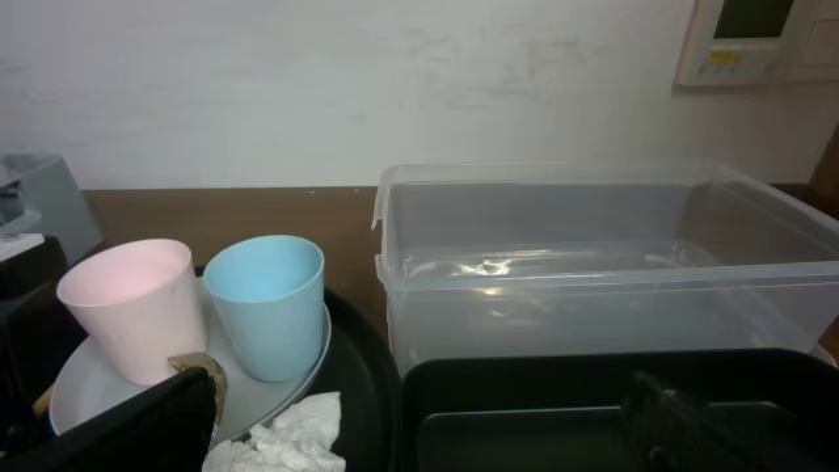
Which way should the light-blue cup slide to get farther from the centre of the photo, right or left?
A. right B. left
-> B.
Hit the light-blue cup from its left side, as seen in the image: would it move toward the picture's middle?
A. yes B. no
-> A.
